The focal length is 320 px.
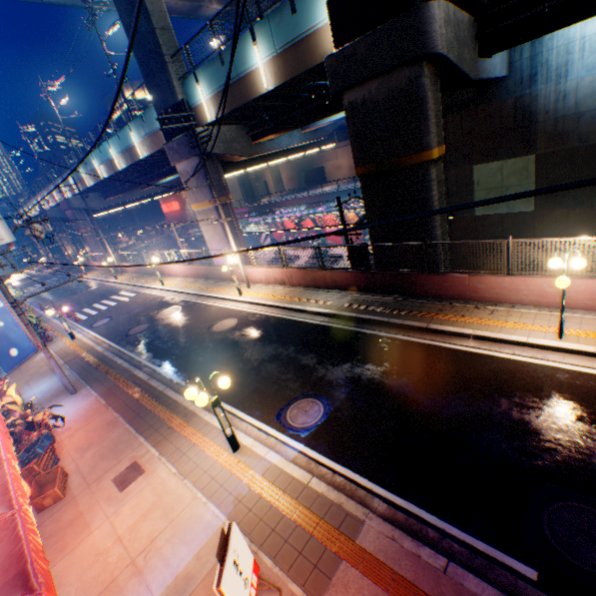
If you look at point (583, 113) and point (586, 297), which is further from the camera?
point (583, 113)

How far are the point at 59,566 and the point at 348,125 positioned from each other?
51.4ft

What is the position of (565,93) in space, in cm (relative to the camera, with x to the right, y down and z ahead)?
(1272, -974, 1539)

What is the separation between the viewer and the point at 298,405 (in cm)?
922

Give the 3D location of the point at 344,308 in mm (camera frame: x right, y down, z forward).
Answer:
(1949, 461, 13423)

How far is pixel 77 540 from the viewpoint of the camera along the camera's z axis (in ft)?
22.6

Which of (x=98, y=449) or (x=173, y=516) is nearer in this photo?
(x=173, y=516)

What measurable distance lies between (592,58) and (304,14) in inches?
509

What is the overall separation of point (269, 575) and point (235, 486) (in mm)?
1994

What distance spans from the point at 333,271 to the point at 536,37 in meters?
11.8

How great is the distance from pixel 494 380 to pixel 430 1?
36.6 ft

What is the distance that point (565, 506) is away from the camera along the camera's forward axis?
542 centimetres

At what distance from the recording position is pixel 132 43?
3408 mm

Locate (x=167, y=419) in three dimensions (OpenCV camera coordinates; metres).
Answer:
(-4.05, 3.76, 9.81)

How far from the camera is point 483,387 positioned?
810cm

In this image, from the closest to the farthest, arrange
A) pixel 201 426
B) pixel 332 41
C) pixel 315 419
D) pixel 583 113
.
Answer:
pixel 315 419 → pixel 201 426 → pixel 332 41 → pixel 583 113

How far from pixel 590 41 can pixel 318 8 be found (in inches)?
480

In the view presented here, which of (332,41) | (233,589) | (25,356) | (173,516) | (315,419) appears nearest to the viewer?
(233,589)

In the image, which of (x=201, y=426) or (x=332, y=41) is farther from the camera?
(x=332, y=41)

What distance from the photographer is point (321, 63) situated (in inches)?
519

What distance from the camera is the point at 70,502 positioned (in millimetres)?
7882

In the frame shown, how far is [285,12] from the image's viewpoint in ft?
43.1

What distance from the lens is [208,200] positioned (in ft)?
69.8
